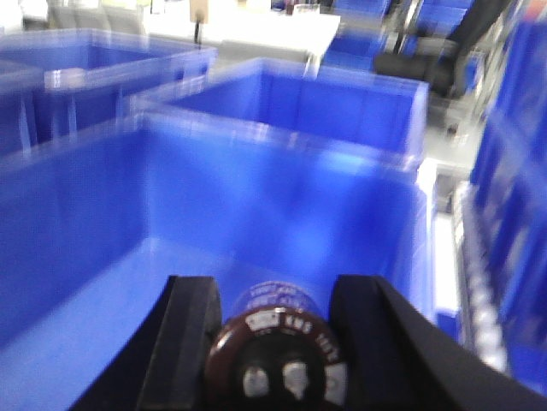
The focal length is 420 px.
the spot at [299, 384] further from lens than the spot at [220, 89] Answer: no
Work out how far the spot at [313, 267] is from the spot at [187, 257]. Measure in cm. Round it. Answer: 15 centimeters
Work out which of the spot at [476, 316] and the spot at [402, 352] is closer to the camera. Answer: the spot at [402, 352]
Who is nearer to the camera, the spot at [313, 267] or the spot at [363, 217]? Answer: the spot at [363, 217]
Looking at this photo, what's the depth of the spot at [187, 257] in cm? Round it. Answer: 51 centimeters
